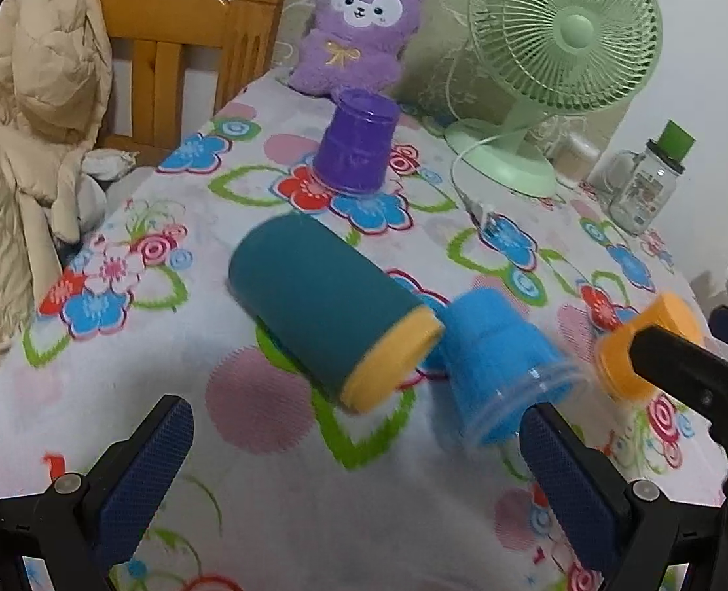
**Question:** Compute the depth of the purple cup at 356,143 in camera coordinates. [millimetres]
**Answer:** Somewhere near 305mm.

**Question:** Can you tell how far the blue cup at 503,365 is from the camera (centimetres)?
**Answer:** Estimated at 18.3cm.

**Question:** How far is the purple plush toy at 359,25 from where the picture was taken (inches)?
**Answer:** The camera is 16.0in from the purple plush toy at 359,25.

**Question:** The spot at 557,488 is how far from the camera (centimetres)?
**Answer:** Roughly 8.4cm.

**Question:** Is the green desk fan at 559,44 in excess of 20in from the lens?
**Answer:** No.

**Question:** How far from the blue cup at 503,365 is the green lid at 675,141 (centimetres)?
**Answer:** It's about 50.9cm.

